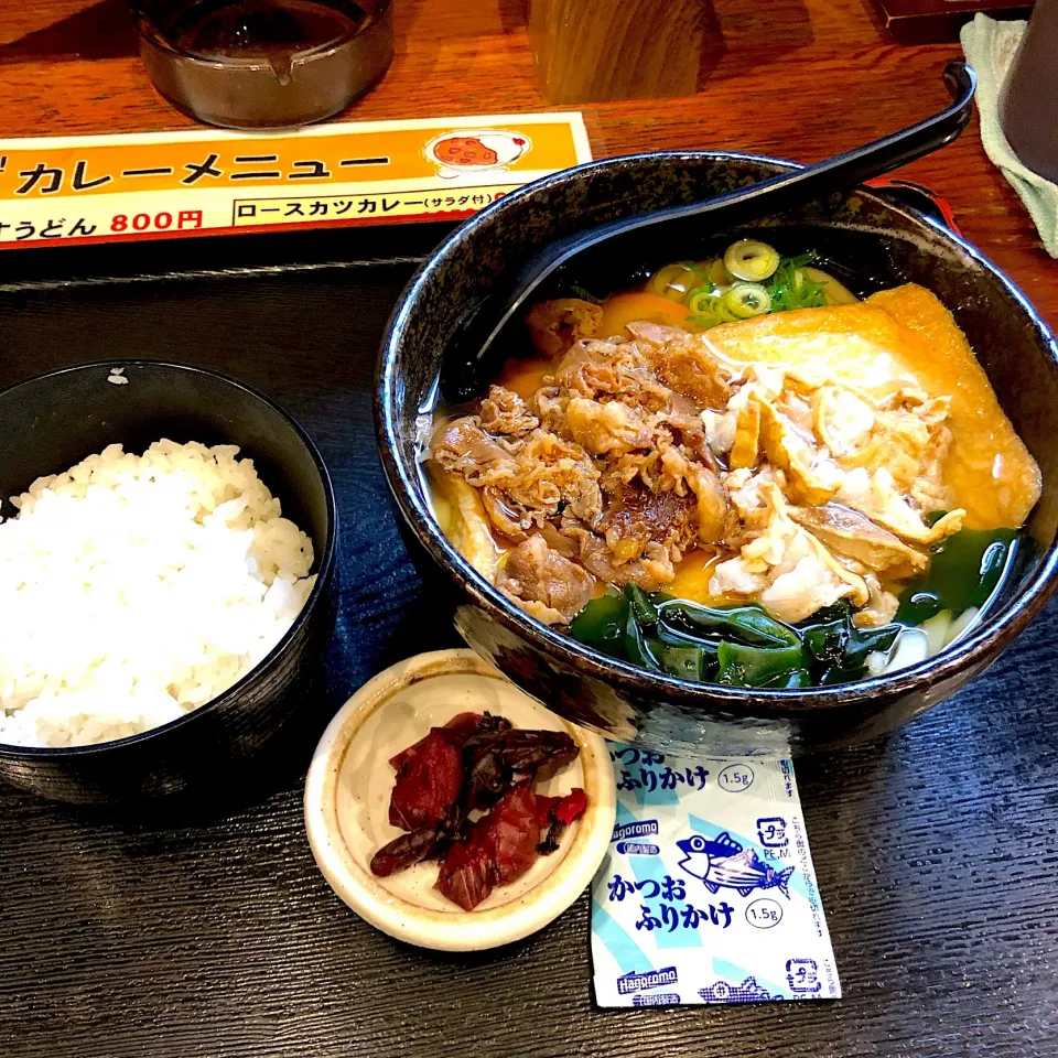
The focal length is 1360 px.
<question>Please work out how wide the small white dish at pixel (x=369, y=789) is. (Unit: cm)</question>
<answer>8.9 cm</answer>
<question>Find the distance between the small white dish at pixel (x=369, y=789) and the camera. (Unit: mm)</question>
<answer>413 mm</answer>
